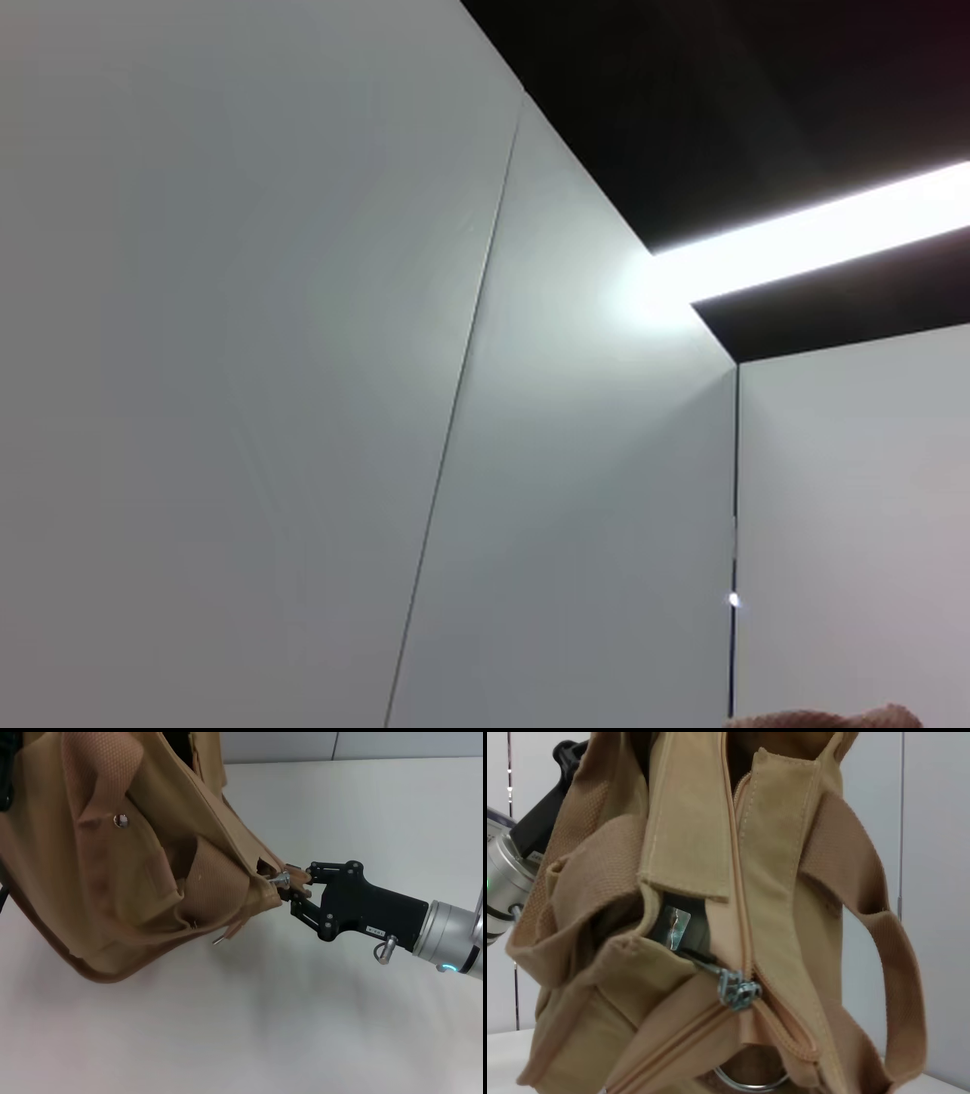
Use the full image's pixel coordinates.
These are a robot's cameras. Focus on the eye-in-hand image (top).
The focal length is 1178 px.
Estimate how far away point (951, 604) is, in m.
0.949
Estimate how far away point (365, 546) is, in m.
0.691
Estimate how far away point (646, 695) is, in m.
0.913
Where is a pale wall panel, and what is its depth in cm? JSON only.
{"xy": [119, 381], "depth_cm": 57.9}
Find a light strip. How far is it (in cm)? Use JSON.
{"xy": [834, 233], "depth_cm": 307.5}
